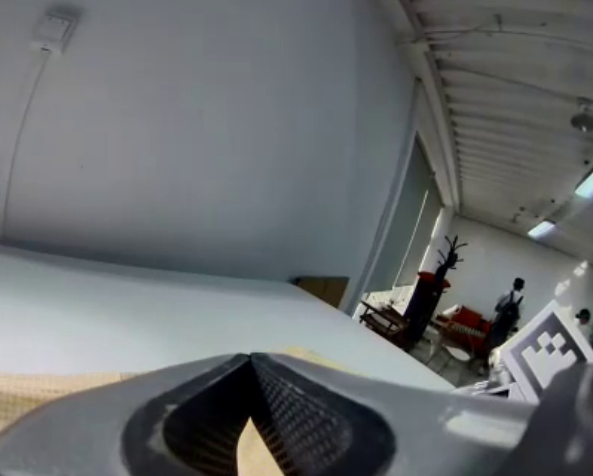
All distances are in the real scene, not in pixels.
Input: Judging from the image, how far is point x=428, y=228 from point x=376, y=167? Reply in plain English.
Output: The 3D distance between point x=428, y=228 and point x=376, y=167 comes to 127.3 inches.
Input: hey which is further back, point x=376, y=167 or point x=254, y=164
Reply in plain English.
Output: Comparing point x=254, y=164 and point x=376, y=167, the more distant object is point x=376, y=167.
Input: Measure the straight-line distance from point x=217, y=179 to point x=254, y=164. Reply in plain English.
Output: Point x=217, y=179 and point x=254, y=164 sit about 5.8 inches from each other.
